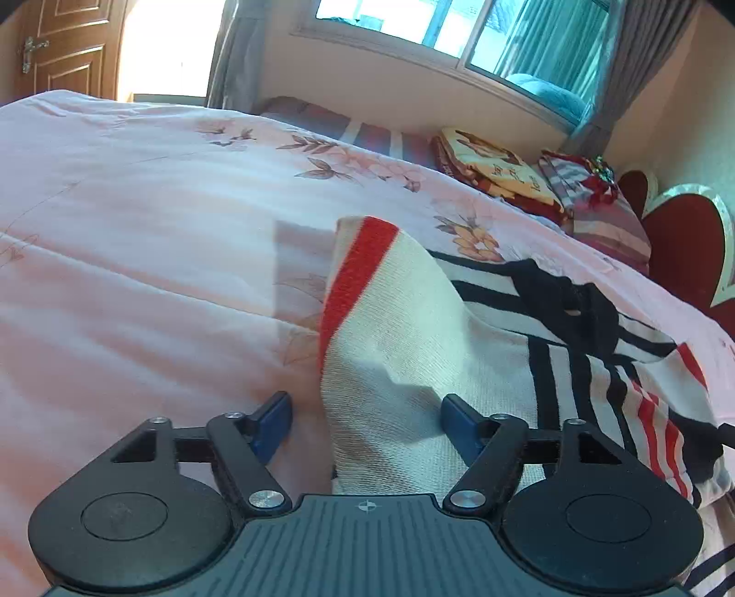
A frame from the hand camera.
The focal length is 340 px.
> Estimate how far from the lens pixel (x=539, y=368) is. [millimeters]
197 millimeters
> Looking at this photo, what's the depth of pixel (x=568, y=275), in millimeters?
338 millimeters
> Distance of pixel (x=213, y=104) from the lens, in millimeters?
1376 millimeters
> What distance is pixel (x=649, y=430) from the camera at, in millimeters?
181 millimeters
